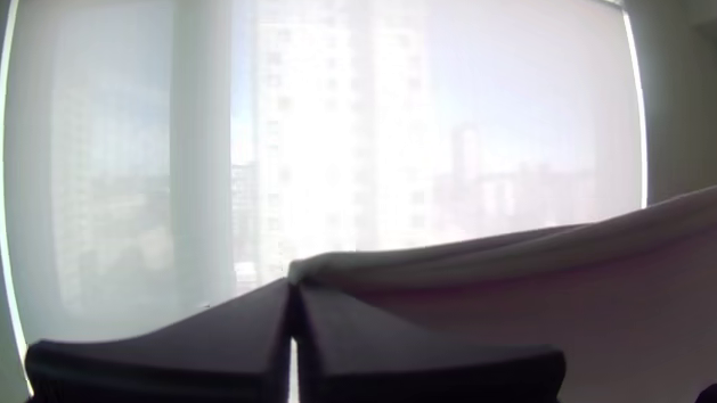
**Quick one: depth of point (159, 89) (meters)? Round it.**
0.78

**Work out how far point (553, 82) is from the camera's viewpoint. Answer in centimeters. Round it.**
92

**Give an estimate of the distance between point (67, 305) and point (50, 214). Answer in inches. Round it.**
10

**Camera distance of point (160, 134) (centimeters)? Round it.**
79

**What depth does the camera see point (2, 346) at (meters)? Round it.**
0.75

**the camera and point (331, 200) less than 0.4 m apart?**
No

